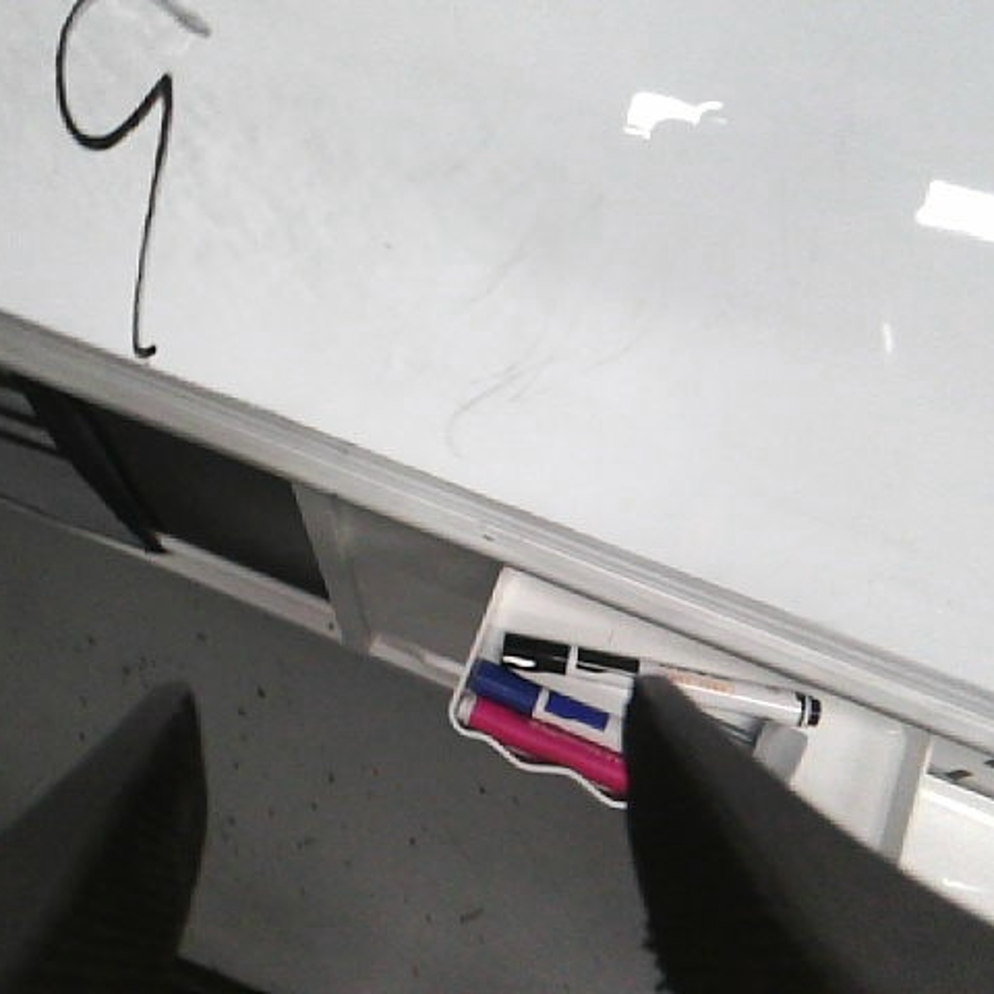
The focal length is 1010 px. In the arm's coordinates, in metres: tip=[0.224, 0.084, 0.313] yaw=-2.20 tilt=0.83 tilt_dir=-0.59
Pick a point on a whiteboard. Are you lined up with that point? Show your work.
Whiteboard: at (742, 340)
Spot straight below the gripper: (467, 963)
Gap right in the picture ~ 0.090 m
Gap up in the picture ~ 0.138 m
Picture right, in the arm's axes = (cos(yaw), sin(yaw)) = (cos(-2.20), sin(-2.20)) = (-0.589, -0.808)
Picture up, in the arm's axes = (-sin(yaw), cos(yaw)) = (0.808, -0.589)
Move = gap right * picture right + gap up * picture up = 0.090 * (-0.589, -0.808) + 0.138 * (0.808, -0.589) = (0.058, -0.154) m
New position = tip + move = (0.224, 0.084) + (0.058, -0.154) = (0.282, -0.070) m
Length of the move = sqrt(0.058**2 + (-0.154)**2) = 0.165 m
Lined up (within 0.02 m)? 0.165 >= 0.02, so no
